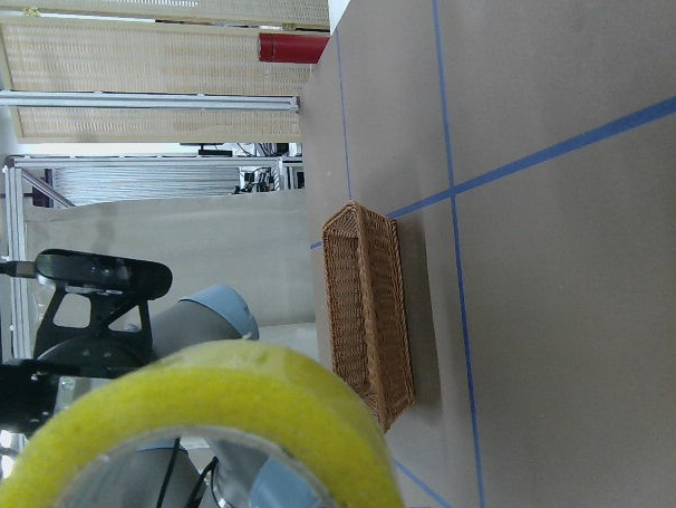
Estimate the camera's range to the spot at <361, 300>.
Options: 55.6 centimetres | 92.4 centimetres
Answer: 92.4 centimetres
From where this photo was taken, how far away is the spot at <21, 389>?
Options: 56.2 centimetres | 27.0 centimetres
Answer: 27.0 centimetres
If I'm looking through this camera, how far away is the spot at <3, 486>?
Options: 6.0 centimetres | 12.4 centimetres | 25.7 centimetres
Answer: 12.4 centimetres
